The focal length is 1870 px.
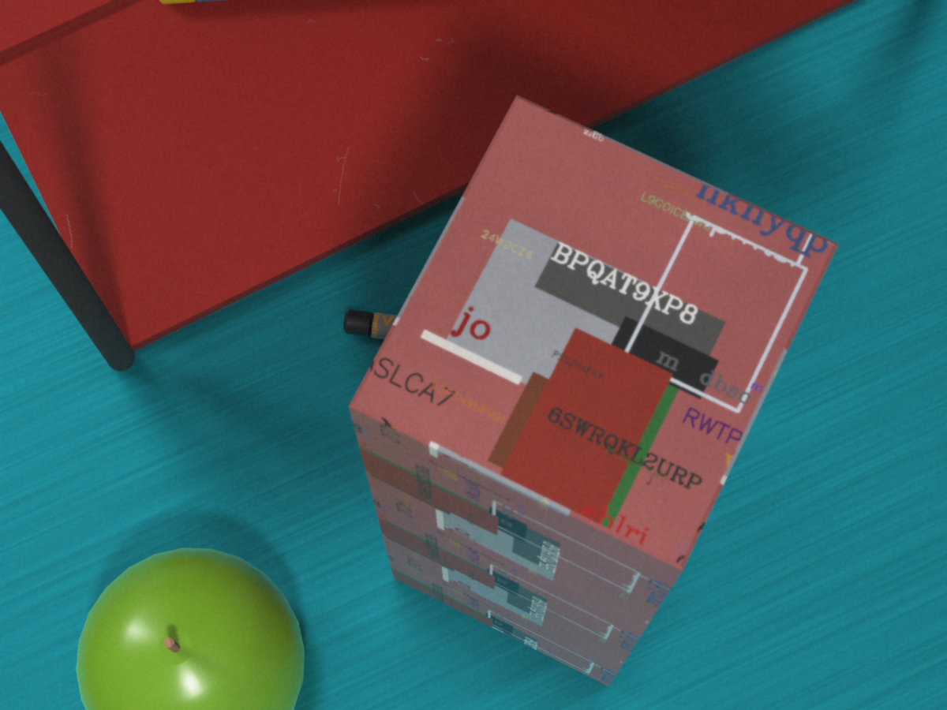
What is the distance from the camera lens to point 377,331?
0.551 metres

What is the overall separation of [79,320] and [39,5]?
0.495 feet

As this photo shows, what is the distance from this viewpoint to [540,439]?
1.130 feet

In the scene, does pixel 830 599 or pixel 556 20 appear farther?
pixel 556 20

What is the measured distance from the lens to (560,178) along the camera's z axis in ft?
1.177

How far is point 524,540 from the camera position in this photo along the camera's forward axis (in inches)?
15.19

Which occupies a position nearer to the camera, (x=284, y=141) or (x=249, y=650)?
(x=249, y=650)

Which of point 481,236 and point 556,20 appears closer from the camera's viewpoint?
point 481,236

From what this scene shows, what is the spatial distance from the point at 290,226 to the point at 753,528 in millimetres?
164

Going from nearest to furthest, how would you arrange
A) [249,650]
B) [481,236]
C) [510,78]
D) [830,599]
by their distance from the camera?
1. [481,236]
2. [249,650]
3. [830,599]
4. [510,78]

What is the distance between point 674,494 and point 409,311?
6.0 centimetres

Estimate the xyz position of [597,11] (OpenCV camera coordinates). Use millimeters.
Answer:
(39, -107, 580)

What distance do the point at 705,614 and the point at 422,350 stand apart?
213 millimetres

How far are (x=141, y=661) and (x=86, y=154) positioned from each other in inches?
6.68

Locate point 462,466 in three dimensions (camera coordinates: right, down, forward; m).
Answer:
(-0.002, 0.021, 0.348)

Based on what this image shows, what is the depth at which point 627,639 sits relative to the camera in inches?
17.21

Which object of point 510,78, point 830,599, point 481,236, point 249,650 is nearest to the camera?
point 481,236

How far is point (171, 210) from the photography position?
562mm

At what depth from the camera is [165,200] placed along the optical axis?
0.563 meters

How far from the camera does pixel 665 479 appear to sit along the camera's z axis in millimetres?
342

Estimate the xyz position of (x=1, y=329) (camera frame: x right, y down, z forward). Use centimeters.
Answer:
(-14.1, -0.8, 55.8)

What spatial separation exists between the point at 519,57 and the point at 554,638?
186mm

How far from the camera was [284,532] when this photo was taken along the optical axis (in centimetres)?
54.0
